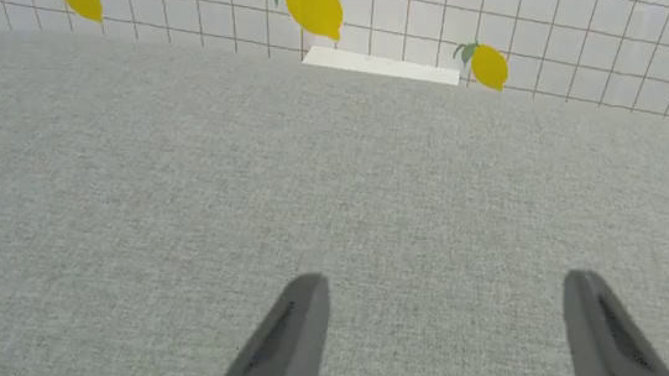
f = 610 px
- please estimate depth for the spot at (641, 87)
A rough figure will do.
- 81 centimeters.
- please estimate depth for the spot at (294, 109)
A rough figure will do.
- 32 centimeters.
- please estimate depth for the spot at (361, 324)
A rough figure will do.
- 20 centimeters.
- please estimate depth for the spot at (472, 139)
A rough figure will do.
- 30 centimeters.
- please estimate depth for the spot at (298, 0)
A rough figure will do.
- 86 centimeters.
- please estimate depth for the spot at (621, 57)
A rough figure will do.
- 79 centimeters.
